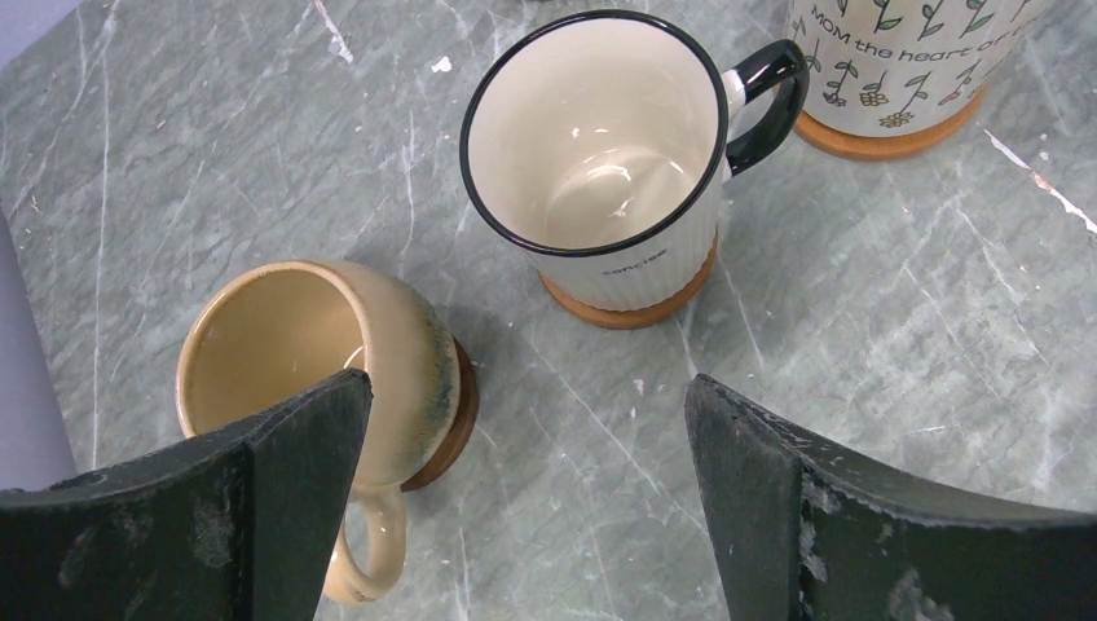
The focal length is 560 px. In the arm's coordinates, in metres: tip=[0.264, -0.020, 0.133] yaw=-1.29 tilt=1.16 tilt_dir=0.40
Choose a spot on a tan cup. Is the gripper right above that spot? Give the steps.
Tan cup: pixel (311, 356)
Going straight down, the gripper lands at: (604, 415)
Offset right in the image ~ -0.132 m
Offset up in the image ~ 0.026 m
Image right, in the arm's axes = (cos(yaw), sin(yaw)) = (cos(-1.29), sin(-1.29)) = (0.277, -0.961)
Image up, in the arm's axes = (-sin(yaw), cos(yaw)) = (0.961, 0.277)
Move = offset right * image right + offset up * image up = -0.132 * (0.277, -0.961) + 0.026 * (0.961, 0.277) = (-0.012, 0.134) m
Goal = tip + move = (0.264, -0.020) + (-0.012, 0.134) = (0.252, 0.114) m
Distance to move = sqrt((-0.012)**2 + 0.134**2) = 0.135 m
Lined up (within 0.02 m)? 0.135 >= 0.02, so no
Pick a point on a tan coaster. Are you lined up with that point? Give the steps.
Tan coaster: pixel (634, 308)
Going straight down, the gripper lands at: (604, 415)
Offset right in the image ~ 0.019 m
Offset up in the image ~ 0.044 m
Image right, in the arm's axes = (cos(yaw), sin(yaw)) = (cos(-1.29), sin(-1.29)) = (0.277, -0.961)
Image up, in the arm's axes = (-sin(yaw), cos(yaw)) = (0.961, 0.277)
Move = offset right * image right + offset up * image up = 0.019 * (0.277, -0.961) + 0.044 * (0.961, 0.277) = (0.048, -0.006) m
Goal = tip + move = (0.264, -0.020) + (0.048, -0.006) = (0.312, -0.026) m
Distance to move = sqrt(0.048**2 + (-0.006)**2) = 0.048 m
Lined up (within 0.02 m)? 0.048 >= 0.02, so no
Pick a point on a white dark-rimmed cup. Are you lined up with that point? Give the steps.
White dark-rimmed cup: pixel (602, 142)
Going straight down, the gripper lands at: (604, 415)
Offset right in the image ~ 0.012 m
Offset up in the image ~ 0.109 m
Image right, in the arm's axes = (cos(yaw), sin(yaw)) = (cos(-1.29), sin(-1.29)) = (0.277, -0.961)
Image up, in the arm's axes = (-sin(yaw), cos(yaw)) = (0.961, 0.277)
Move = offset right * image right + offset up * image up = 0.012 * (0.277, -0.961) + 0.109 * (0.961, 0.277) = (0.108, 0.019) m
Goal = tip + move = (0.264, -0.020) + (0.108, 0.019) = (0.372, -0.001) m
Distance to move = sqrt(0.108**2 + 0.019**2) = 0.110 m
Lined up (within 0.02 m)? 0.110 >= 0.02, so no
